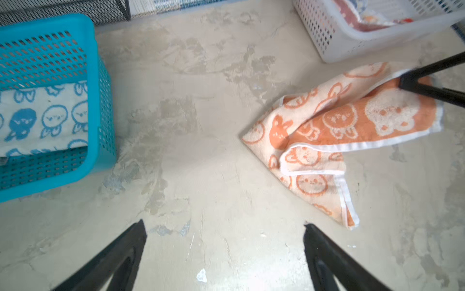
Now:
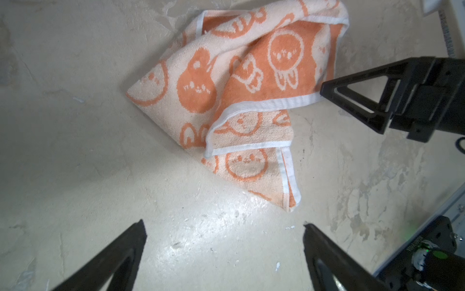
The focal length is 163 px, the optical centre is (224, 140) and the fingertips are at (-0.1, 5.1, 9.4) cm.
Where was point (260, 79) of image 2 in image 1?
[317, 133]
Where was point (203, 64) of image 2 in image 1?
[279, 123]
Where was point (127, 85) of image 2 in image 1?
[242, 134]
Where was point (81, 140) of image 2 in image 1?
[217, 159]
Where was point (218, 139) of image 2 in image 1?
[290, 166]
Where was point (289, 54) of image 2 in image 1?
[343, 117]
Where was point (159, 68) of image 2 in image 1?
[259, 125]
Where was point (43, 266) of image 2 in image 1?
[193, 224]
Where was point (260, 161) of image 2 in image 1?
[322, 184]
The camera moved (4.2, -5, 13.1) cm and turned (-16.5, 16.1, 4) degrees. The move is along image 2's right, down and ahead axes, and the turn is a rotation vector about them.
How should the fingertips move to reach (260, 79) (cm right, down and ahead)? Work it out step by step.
Same point in image 1: (317, 133)
Lens distortion: small
With the camera's turn undone = (317, 133) rotated by (16.5, -16.1, -4) degrees = (264, 83)
Disparity in x = 264 − 260 = 4 px, too small to triangulate
Depth by eye ≈ 19.5 cm
Right of the camera ≈ 4.4 cm
Down from the camera ≈ -6.9 cm
From the fingertips = (right, down, depth) − fingertips = (4.4, -6.9, 19.5) − (-0.1, 5.1, 9.4) = (4.5, -12.0, 10.1) cm
Between the fingers? no
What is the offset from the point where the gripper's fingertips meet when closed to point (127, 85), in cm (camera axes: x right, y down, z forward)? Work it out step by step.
Same point in image 1: (242, 134)
Lens distortion: small
With the camera's turn undone = (242, 134) rotated by (16.5, -16.1, -4) degrees = (193, 85)
Disparity in x = 193 − 127 = 66 px
Pixels from centre = 193 − 224 = -31 px
Depth = (focal length × move right − pixels from centre × move ahead) ÷ disparity = (163 × 4.2 − (-31) × 13.1) ÷ 66 = (684.6 − (-406.1)) ÷ 66 = 1090.7 ÷ 66 = 16.5 cm
Right of the camera ≈ -9.7 cm
Down from the camera ≈ -5.2 cm
From the fingertips = (right, down, depth) − fingertips = (-9.7, -5.2, 16.5) − (-0.1, 5.1, 9.4) = (-9.6, -10.3, 7.1) cm
Between the fingers? no
